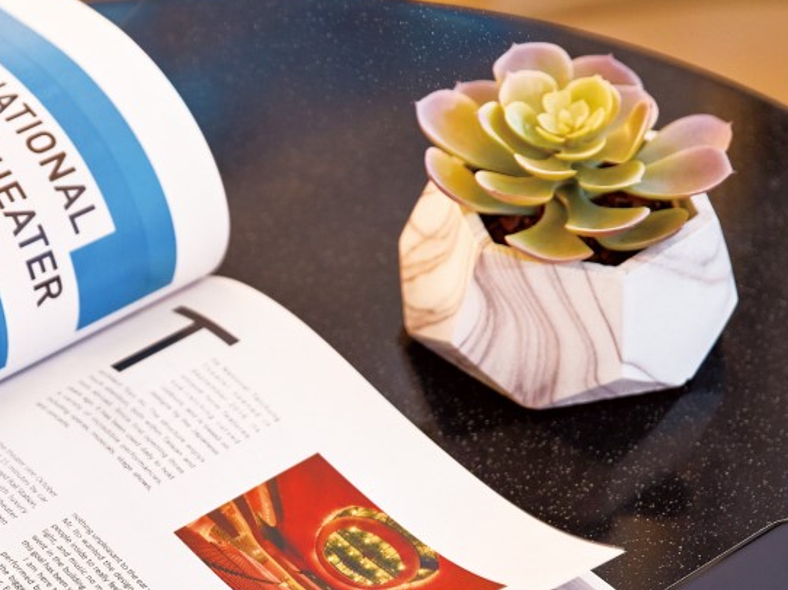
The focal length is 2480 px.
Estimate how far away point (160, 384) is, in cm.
83.8
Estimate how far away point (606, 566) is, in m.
0.785
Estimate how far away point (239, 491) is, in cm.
80.1
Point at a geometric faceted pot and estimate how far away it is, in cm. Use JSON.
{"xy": [561, 305], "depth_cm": 80.8}
